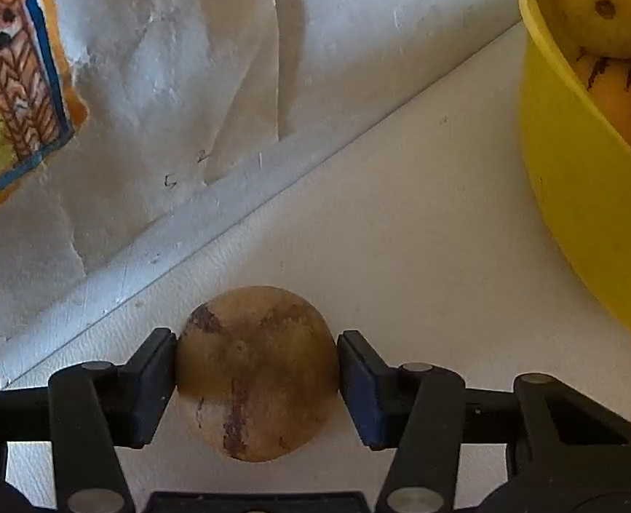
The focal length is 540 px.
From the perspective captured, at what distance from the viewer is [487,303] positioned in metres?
0.187

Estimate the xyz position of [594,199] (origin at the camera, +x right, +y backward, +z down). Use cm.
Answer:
(7.8, -13.8, -1.5)

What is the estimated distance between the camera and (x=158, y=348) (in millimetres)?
121

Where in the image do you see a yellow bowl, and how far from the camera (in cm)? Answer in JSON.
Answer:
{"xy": [608, 238], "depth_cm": 14.0}

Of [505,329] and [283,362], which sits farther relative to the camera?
[505,329]

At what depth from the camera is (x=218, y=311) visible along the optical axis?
0.132 m

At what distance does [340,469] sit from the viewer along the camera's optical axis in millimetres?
164

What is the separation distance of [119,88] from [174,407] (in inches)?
4.17

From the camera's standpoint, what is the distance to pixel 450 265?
7.59 inches

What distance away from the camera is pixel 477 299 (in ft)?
0.615

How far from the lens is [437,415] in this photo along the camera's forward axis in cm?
8.1

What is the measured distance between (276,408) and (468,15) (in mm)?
171

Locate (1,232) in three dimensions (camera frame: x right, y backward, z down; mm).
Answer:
(-73, -113, -5)

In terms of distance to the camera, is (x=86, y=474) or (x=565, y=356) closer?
(x=86, y=474)

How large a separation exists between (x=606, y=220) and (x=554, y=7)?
0.241 feet

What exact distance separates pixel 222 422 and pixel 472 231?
117mm

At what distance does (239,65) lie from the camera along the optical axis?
0.138 meters

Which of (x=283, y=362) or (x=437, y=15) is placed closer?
(x=283, y=362)
